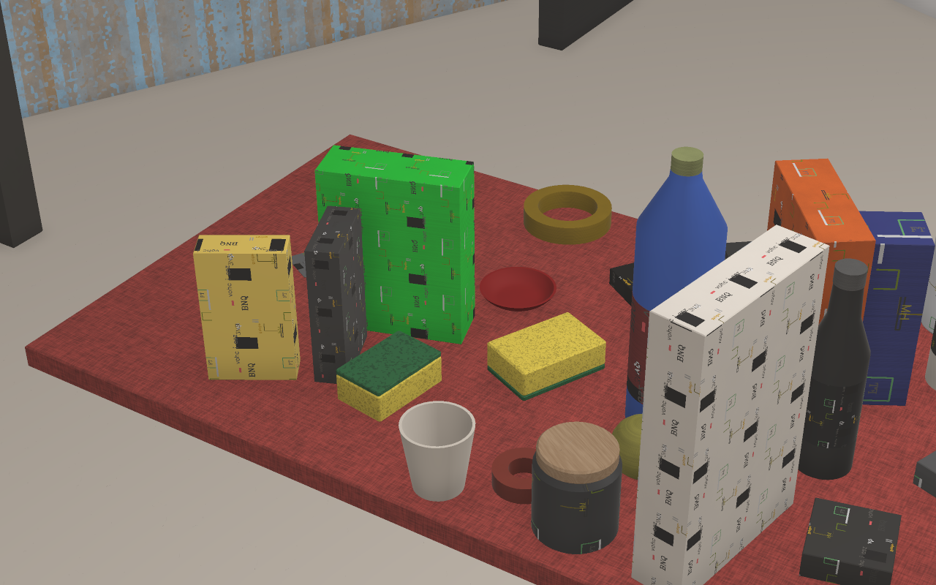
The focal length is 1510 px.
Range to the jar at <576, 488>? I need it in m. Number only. 1.37
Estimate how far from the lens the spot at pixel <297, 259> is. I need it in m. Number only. 1.87
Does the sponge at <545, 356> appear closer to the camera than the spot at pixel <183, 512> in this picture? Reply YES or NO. YES
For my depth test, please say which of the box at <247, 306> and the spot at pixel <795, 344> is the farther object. box at <247, 306>
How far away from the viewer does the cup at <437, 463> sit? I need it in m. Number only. 1.45
